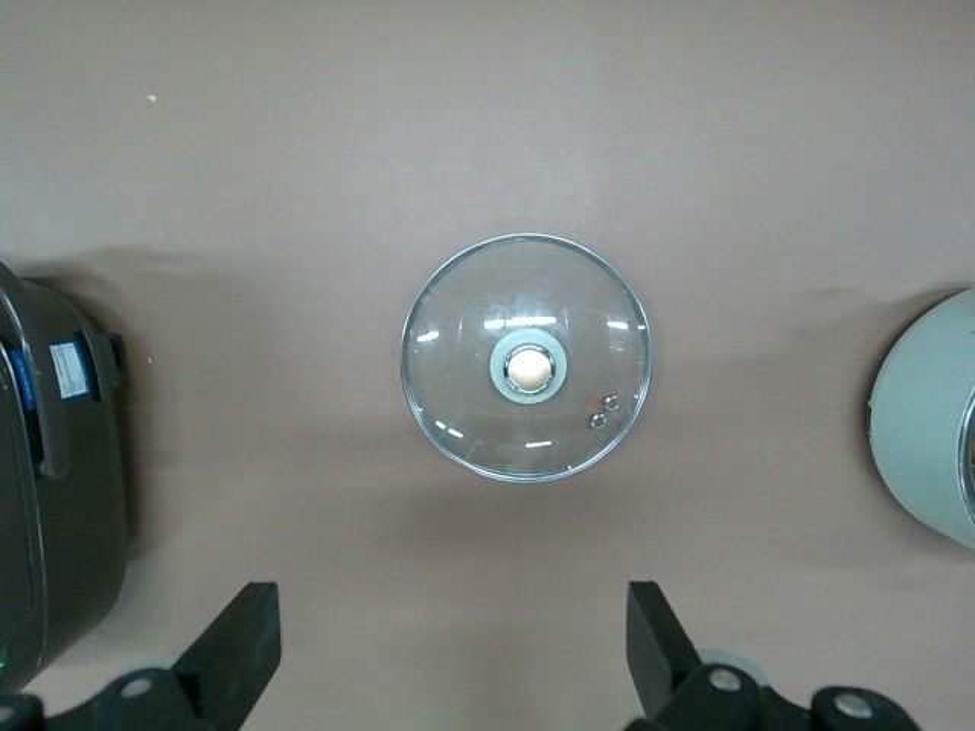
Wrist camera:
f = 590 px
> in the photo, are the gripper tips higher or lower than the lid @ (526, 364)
Lower.
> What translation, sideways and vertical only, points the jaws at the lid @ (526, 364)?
3.9 cm right; 3.7 cm up.
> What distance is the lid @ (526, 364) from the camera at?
51.9 cm.
